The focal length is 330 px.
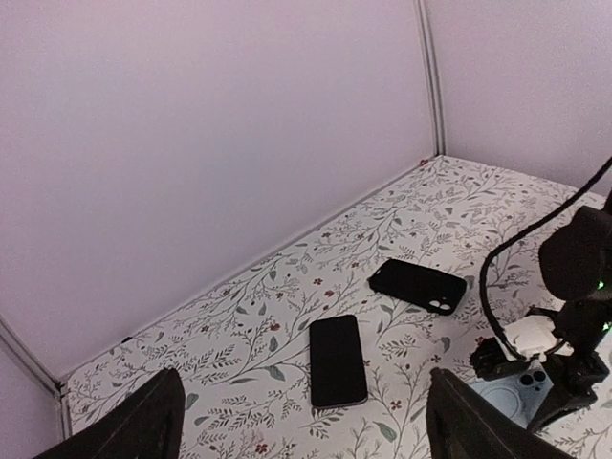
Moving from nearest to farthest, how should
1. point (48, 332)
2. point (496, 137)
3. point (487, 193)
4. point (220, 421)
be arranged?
point (220, 421) < point (48, 332) < point (487, 193) < point (496, 137)

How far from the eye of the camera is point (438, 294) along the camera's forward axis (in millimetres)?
461

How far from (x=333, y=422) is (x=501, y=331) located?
21.7 centimetres

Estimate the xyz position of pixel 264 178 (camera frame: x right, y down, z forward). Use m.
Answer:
(-0.076, -0.093, 0.641)

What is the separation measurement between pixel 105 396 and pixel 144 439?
497 mm

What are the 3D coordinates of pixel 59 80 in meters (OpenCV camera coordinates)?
(-0.375, -0.223, 0.373)

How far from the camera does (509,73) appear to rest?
0.657 m

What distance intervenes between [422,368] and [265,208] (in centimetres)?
42.8

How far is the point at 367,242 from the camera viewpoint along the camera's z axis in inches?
24.83

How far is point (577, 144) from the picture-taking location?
58.6 centimetres

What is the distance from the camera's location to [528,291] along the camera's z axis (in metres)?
0.414

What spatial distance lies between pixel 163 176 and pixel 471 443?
55.6 cm

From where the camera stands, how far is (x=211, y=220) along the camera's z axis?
59.8 centimetres

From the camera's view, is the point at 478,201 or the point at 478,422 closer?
the point at 478,422

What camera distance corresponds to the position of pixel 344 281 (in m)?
0.548

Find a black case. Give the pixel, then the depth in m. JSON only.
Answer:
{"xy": [417, 285], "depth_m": 0.487}

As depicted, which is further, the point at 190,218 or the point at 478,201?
the point at 478,201

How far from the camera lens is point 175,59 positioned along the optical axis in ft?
1.552
